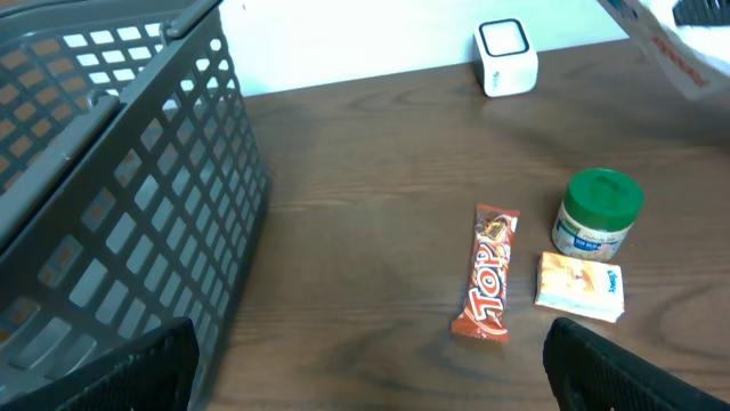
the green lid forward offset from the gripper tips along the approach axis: 259 mm
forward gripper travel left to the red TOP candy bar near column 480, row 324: 204 mm
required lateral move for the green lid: right
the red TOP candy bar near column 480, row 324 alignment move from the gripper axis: 111 mm to the right, 192 mm down
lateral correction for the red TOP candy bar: 111 mm to the right
